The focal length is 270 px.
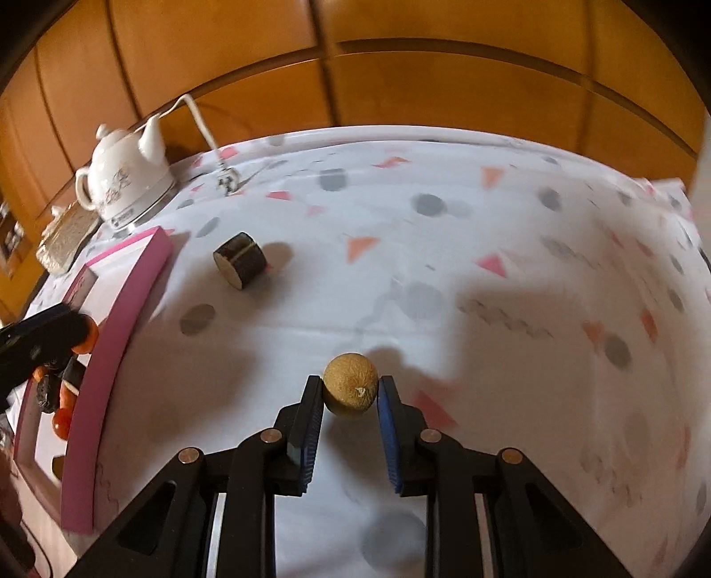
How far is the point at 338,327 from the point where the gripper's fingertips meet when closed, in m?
0.045

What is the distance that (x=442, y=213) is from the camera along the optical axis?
8.89 inches

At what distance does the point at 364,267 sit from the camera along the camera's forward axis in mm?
195

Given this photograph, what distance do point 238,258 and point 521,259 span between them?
215mm

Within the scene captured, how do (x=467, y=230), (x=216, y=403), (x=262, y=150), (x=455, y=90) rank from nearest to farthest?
(x=216, y=403) → (x=467, y=230) → (x=455, y=90) → (x=262, y=150)

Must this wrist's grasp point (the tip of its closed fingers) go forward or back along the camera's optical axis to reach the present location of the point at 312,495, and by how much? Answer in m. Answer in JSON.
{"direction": "back", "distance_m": 0.023}

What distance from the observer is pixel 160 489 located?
4.8 centimetres

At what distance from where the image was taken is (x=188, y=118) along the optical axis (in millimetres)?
326

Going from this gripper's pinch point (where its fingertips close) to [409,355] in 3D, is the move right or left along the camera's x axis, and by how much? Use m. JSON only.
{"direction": "right", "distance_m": 0.033}

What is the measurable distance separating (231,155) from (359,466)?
0.446 meters

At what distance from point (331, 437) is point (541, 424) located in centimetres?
11.4

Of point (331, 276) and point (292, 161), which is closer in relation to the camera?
point (331, 276)

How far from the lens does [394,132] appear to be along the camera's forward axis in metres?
0.319

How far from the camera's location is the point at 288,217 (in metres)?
0.247

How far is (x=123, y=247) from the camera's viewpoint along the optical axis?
0.243m

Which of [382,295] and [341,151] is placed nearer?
[382,295]

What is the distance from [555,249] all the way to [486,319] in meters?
0.116

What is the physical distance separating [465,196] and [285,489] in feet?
0.887

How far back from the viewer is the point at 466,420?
4.81 inches

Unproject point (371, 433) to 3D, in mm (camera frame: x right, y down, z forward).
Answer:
(11, 61, 125)

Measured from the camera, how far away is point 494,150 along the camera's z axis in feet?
0.952

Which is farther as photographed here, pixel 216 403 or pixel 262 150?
pixel 262 150

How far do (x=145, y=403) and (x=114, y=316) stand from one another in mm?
79

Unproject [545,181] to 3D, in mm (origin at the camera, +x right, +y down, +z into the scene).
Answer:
(211, -138, 213)

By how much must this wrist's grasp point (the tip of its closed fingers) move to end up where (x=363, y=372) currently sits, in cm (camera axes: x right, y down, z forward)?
(0.5, -1.0, -1.5)

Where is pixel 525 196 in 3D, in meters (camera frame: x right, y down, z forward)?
(0.181, -0.117, 0.222)

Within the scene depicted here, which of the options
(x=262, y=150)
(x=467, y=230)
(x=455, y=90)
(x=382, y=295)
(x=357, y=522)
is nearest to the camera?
(x=357, y=522)
